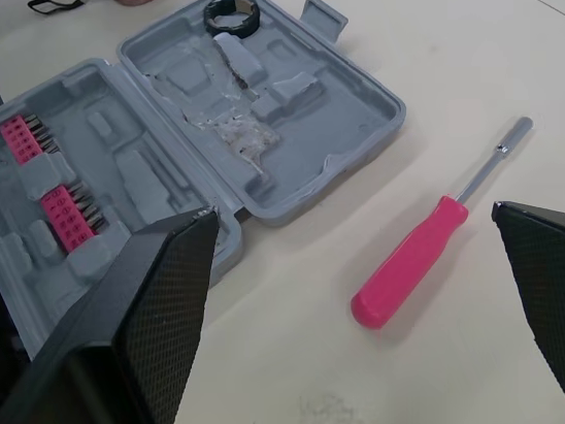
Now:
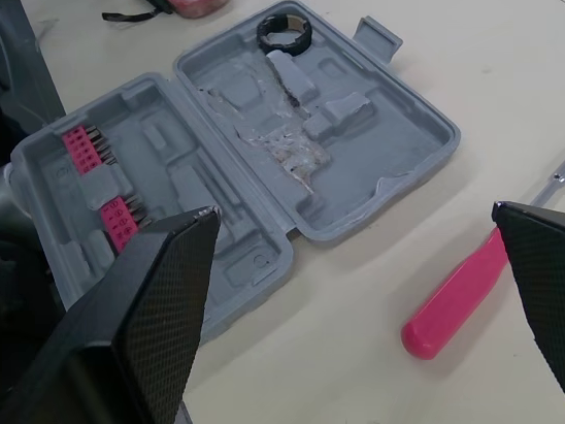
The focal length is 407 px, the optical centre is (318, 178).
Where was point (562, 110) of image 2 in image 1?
[505, 84]
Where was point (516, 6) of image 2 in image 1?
out of view
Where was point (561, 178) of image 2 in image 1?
[504, 149]
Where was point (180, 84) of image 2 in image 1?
[125, 69]
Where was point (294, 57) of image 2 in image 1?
[242, 39]
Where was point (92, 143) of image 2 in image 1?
[31, 133]
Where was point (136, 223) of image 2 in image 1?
[80, 211]
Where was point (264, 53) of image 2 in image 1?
[211, 36]
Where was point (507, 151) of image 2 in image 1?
[453, 124]
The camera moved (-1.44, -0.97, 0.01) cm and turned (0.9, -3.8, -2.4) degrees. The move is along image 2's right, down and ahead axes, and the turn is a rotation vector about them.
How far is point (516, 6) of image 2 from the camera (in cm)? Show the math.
In image 1: out of view, so can't triangulate
Depth ≈ 34.1 cm
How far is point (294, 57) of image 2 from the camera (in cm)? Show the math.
In image 1: (242, 39)
Lens distortion: small
Without the rotation = (242, 39) rotated by (-0.9, 3.8, 2.4) degrees = (276, 45)
Disparity in x = 276 - 294 = -18 px
Pixels from centre = 276 - 318 = -42 px
Depth = (focal length · move right - pixels from centre · move ahead) / disparity = (407 · (-1.44) - (-42) · 0.01) / (-18) = (-586.08 - (-0.42)) / (-18) = -585.66 / (-18) = 32.5 cm
